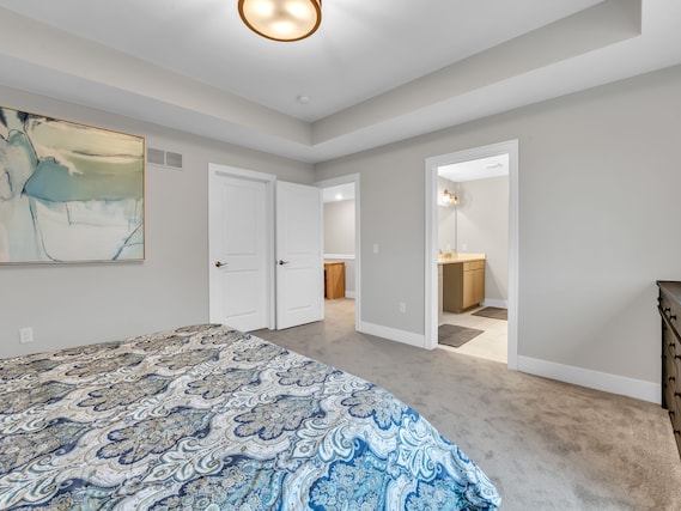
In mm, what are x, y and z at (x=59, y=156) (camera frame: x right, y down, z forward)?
(-2258, -795, 2519)

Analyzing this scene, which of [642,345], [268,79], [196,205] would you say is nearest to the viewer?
[642,345]

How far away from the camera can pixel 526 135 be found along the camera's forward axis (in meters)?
2.79

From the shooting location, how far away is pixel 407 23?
2154 millimetres

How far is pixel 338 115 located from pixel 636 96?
2.48m

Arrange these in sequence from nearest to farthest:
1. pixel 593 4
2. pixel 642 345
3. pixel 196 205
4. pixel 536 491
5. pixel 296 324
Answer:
pixel 536 491
pixel 593 4
pixel 642 345
pixel 196 205
pixel 296 324

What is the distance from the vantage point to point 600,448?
1795 millimetres

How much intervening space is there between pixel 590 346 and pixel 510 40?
2.38 m

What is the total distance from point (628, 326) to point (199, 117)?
3925mm

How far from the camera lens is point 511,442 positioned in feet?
6.10

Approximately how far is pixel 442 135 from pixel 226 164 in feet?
7.88

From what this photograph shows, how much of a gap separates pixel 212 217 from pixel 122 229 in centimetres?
91

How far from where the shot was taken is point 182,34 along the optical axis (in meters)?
2.22

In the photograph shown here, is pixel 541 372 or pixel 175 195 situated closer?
pixel 541 372

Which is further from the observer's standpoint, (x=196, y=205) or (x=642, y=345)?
(x=196, y=205)

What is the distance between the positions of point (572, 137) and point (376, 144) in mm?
1905

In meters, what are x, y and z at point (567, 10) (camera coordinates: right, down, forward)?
(1.43, -1.54, 2.04)

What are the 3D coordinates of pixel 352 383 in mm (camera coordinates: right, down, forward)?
(43, 489, 1220)

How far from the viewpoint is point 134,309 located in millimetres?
2985

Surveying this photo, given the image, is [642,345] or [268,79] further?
[268,79]

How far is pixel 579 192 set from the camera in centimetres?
255

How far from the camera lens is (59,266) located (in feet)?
8.50

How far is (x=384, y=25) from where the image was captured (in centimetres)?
217
